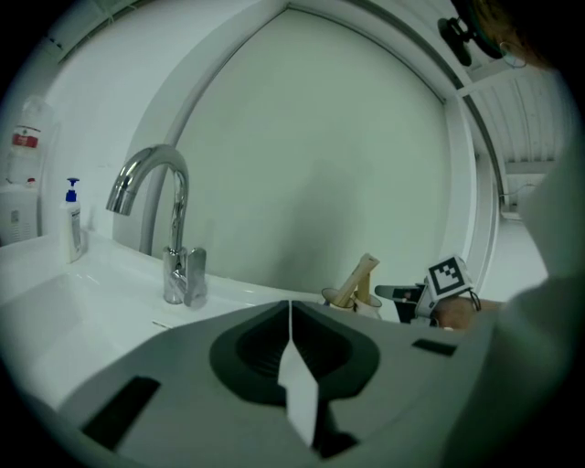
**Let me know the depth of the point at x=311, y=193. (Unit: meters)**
The camera is 0.439 meters from the point at x=311, y=193.

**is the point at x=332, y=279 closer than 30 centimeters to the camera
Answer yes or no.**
No.

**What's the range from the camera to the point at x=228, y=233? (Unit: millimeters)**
403 millimeters from the camera.

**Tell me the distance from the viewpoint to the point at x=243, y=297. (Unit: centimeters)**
Estimated at 28.3 centimeters.

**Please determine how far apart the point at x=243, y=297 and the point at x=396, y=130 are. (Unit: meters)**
Just about 0.913 meters.

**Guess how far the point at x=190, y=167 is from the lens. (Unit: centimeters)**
About 34.9 centimeters.

